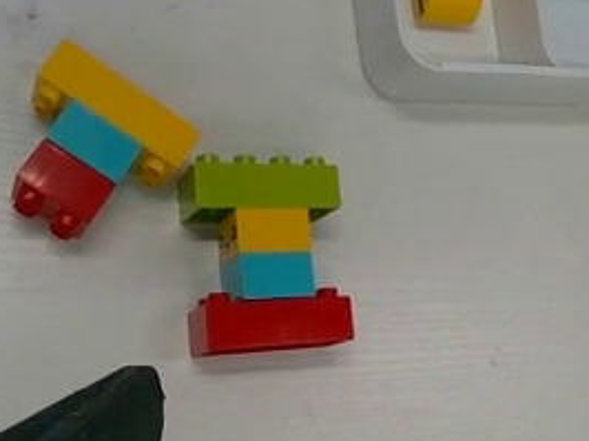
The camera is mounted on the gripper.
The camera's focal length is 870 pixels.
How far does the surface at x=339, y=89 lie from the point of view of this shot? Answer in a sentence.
The depth at the surface at x=339, y=89 is 42.5 cm.

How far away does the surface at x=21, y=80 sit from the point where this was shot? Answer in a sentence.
From where the picture was taken, the surface at x=21, y=80 is about 37.5 cm away.

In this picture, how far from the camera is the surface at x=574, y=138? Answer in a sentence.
The surface at x=574, y=138 appears at a camera distance of 46.9 cm.

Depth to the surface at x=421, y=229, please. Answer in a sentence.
Along the camera's viewing axis, the surface at x=421, y=229 is 42.3 cm out.

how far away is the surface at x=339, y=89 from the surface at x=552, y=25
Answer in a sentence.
distance from the surface at x=552, y=25 to the surface at x=339, y=89 is roughly 13.9 cm

